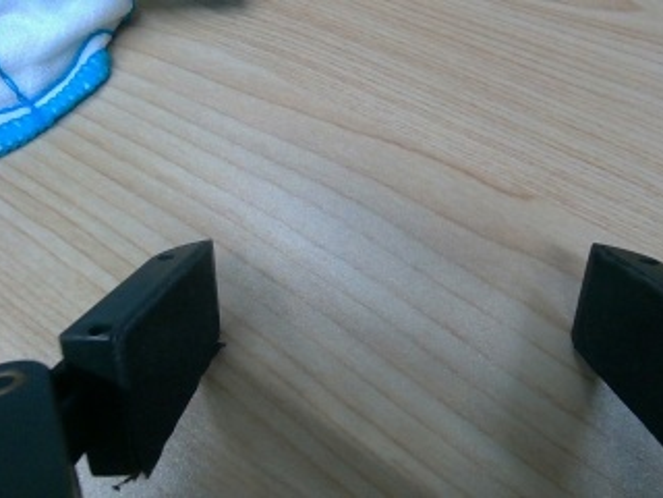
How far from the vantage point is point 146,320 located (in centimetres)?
6.7

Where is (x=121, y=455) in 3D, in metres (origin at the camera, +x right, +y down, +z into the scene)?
(-0.030, 0.029, 0.065)

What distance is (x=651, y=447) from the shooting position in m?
0.087

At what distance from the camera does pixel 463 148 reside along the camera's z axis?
124mm

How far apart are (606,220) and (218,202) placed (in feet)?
0.328

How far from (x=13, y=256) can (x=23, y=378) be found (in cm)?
6.9

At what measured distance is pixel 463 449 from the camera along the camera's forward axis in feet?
0.292

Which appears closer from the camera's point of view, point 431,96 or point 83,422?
point 83,422

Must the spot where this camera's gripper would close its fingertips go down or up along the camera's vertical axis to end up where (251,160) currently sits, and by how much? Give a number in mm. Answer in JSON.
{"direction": "up", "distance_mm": 33}

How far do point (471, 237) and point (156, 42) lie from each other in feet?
0.390

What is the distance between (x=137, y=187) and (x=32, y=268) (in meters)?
0.032

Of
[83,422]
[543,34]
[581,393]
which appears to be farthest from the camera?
[543,34]

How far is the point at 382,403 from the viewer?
0.094m

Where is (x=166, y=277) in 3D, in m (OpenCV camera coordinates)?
(-0.027, 0.005, 0.075)

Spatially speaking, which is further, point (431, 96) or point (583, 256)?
point (431, 96)

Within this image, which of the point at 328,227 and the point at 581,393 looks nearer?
the point at 581,393

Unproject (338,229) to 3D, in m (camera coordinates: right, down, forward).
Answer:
(0.002, -0.005, 0.114)

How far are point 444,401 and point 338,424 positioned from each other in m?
0.023

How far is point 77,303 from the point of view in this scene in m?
0.107

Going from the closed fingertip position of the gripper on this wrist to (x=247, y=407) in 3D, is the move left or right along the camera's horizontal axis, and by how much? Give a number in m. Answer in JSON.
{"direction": "left", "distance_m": 0.031}

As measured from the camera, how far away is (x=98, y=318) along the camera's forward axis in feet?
0.209

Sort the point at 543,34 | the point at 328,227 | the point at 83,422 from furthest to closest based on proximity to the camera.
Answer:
the point at 543,34 > the point at 328,227 > the point at 83,422

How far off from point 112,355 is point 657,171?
0.136m

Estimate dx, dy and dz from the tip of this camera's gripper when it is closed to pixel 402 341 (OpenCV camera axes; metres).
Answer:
(0.002, 0.012, -0.012)

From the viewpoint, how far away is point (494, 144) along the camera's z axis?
0.124 meters

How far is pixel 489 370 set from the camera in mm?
96

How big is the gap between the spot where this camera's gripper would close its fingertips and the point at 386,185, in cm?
2.6
